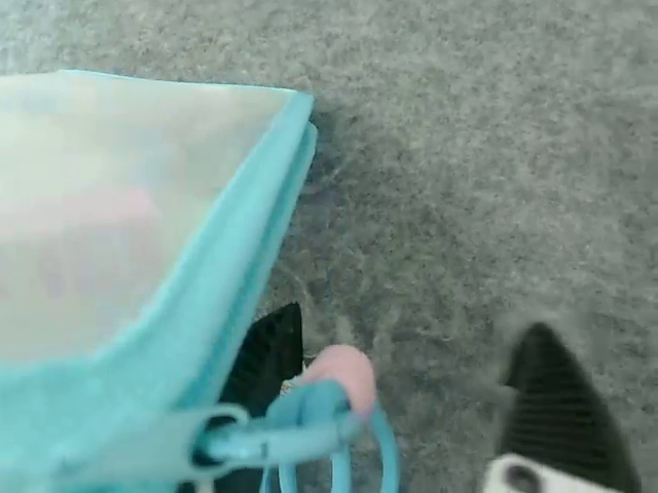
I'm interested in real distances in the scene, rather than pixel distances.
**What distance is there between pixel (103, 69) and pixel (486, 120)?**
about 20.2 centimetres

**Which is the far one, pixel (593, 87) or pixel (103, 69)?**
pixel (103, 69)

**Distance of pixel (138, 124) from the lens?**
about 22.8 centimetres

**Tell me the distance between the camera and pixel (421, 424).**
about 16.7 centimetres

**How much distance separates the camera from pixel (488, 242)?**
about 18.1 centimetres

